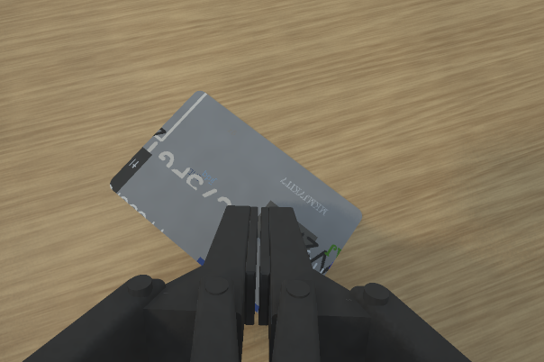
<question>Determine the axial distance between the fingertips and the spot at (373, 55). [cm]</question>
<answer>Close to 6.3 centimeters.</answer>
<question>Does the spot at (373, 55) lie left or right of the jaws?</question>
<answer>The answer is right.</answer>
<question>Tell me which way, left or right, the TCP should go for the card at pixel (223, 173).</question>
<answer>The card at pixel (223, 173)? left.</answer>
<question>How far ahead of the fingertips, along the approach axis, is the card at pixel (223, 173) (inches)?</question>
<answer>The card at pixel (223, 173): 1.0 inches.</answer>
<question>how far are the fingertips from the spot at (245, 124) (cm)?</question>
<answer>4.7 centimeters, roughly.</answer>
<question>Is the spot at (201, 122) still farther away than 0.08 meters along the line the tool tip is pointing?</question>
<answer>No</answer>
